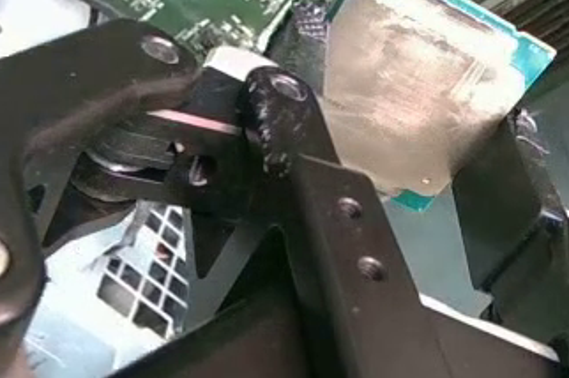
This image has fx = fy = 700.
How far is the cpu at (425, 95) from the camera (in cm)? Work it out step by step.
Real size ≈ 4.0 cm
Edges: (326, 38), (486, 131)
Apparent size = √((486 − 326)² + (131 − 38)²) = 185 px
Distance = focal length × real size ÷ apparent size = 700 × 4.0 ÷ 185 = 15.1 cm
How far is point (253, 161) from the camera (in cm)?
10.3
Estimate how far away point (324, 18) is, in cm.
13.8
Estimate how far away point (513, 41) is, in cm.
13.9
